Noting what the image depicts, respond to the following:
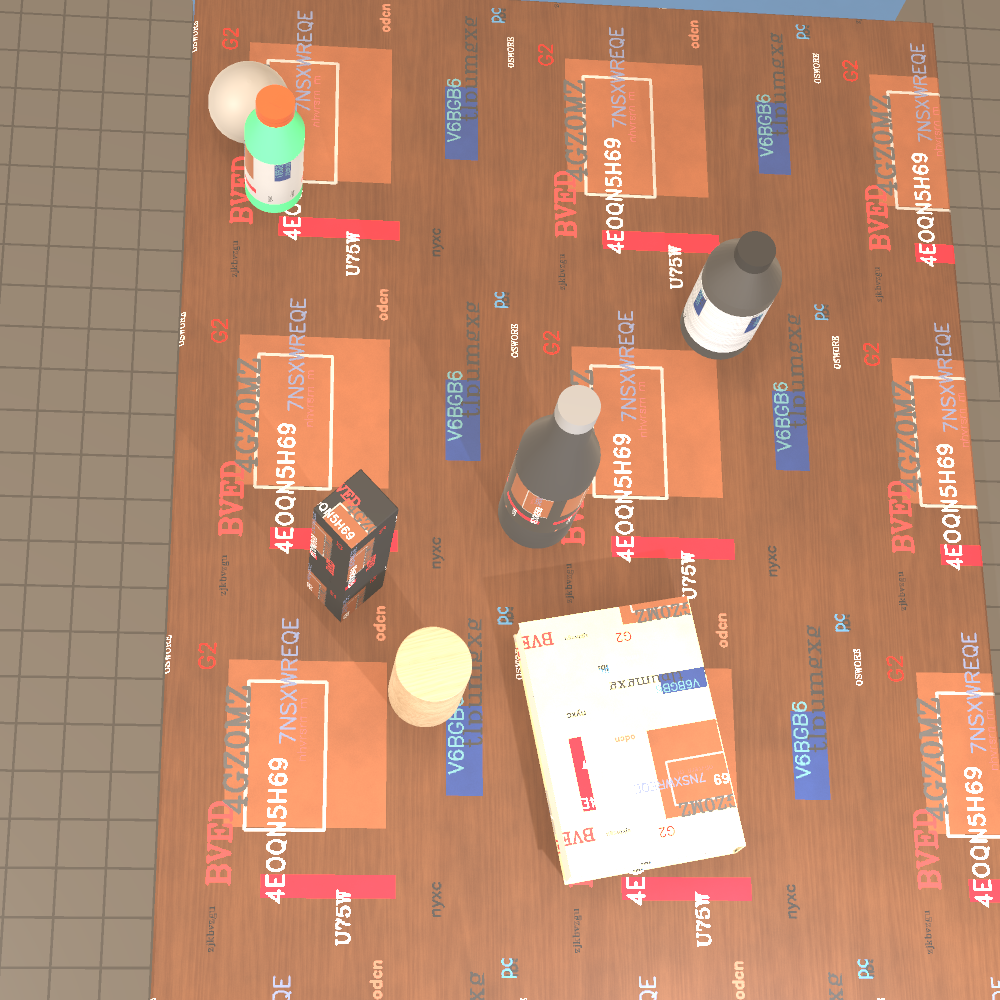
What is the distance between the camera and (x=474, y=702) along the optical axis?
5.133 ft

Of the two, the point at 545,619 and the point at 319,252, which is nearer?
the point at 545,619

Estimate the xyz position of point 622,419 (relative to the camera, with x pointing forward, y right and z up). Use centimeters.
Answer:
(165.5, 9.9, 6.5)

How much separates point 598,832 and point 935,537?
1.250ft

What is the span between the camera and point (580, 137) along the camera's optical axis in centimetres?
173.5

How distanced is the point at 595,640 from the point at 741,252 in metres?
0.315

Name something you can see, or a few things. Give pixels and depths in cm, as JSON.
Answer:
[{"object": "box", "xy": [350, 544], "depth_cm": 139.6}]

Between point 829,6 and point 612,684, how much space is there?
0.759 meters

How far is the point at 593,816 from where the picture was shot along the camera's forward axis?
1.511m

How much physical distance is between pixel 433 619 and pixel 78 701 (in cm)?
84.2

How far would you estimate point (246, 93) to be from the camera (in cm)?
163.9

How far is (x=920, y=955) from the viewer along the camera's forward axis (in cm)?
154.0

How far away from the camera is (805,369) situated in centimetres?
168.8

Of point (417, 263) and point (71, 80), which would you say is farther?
point (71, 80)

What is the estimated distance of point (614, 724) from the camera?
1.536 metres

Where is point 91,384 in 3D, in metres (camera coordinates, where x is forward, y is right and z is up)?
(2.423, -0.484, 0.137)

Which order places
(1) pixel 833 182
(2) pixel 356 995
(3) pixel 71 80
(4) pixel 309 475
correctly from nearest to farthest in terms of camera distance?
(2) pixel 356 995, (4) pixel 309 475, (1) pixel 833 182, (3) pixel 71 80

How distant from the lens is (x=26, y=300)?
8.033 feet
